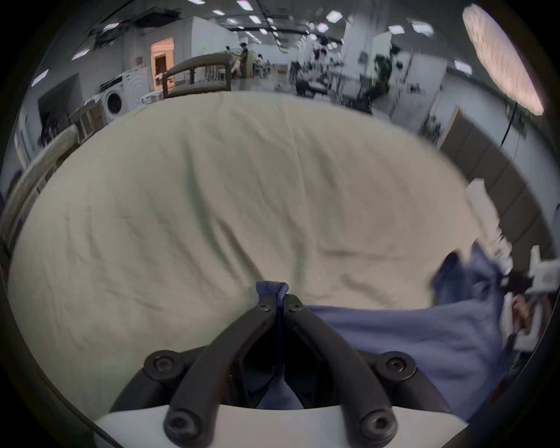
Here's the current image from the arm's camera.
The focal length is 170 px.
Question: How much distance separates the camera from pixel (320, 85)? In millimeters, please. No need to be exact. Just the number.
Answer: 2693

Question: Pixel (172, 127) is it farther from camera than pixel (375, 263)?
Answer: Yes.

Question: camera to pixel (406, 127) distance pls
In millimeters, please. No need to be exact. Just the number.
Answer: 1997

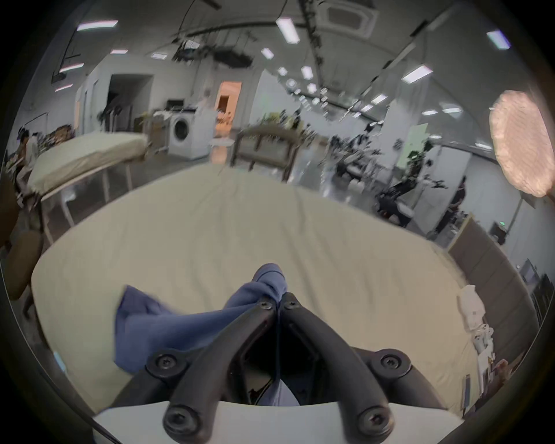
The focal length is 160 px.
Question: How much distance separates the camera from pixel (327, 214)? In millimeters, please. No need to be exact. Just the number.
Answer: 742

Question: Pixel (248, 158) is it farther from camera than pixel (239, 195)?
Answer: Yes.

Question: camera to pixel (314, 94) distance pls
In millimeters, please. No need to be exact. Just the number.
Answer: 5598

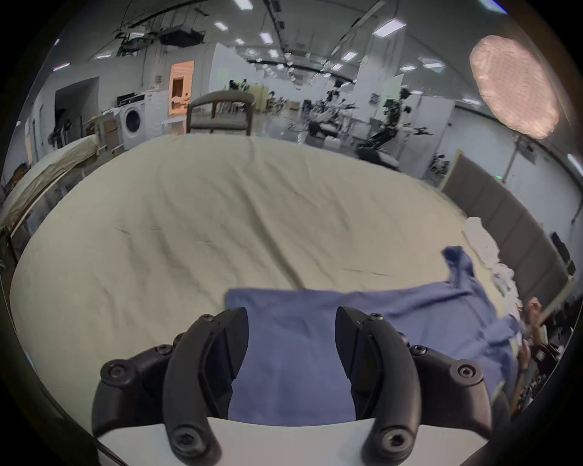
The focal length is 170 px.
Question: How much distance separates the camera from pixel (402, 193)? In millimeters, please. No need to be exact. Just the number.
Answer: 620

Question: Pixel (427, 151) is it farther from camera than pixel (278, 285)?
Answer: Yes.

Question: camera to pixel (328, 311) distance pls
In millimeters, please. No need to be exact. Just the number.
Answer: 197

